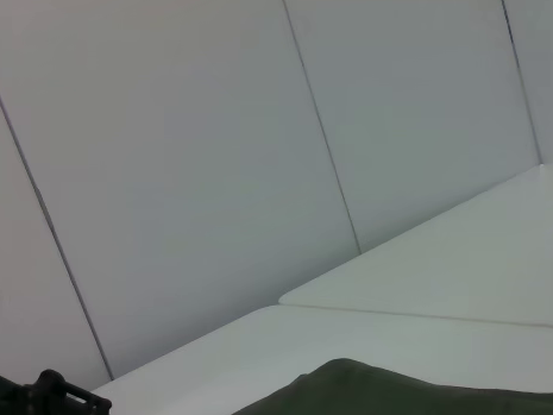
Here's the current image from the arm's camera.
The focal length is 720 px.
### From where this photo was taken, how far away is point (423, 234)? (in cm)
103.4 centimeters or so.

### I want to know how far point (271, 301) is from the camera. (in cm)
100.5 centimeters.

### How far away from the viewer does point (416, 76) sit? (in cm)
113.9 centimeters from the camera.

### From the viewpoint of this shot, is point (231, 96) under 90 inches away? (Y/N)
Y

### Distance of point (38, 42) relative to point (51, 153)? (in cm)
That's roughly 12.9 centimeters.

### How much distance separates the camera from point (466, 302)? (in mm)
That's 686 millimeters.

